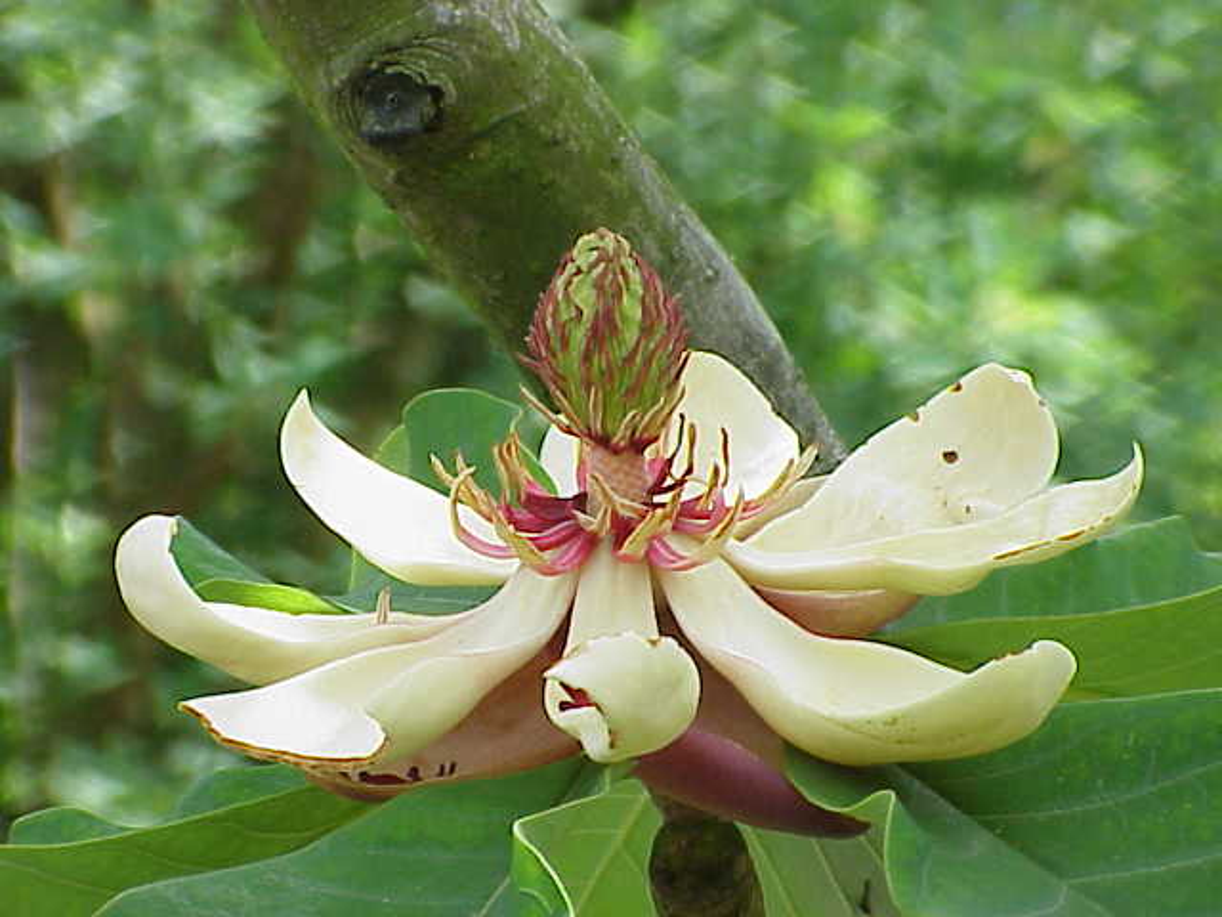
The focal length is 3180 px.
[request] What size is the flower center at (613,505) along its longest edge? [millimetres]
[reply] about 65 millimetres
[request] To grasp the knot on branch at (394,106), what opening width is needed? [millimetres]
[reply] about 19 millimetres
[request] how long the magnolia plant at (652,581) is? [millimetres]
[reply] about 176 millimetres
[request] Could you tell me the width of the green cone-shaped bud at (610,344)? [millimetres]
[reply] about 30 millimetres
[request] Which is nearer to us in this shot, the cream petal at (862,679) or the knot on branch at (394,106)?
[reply] the cream petal
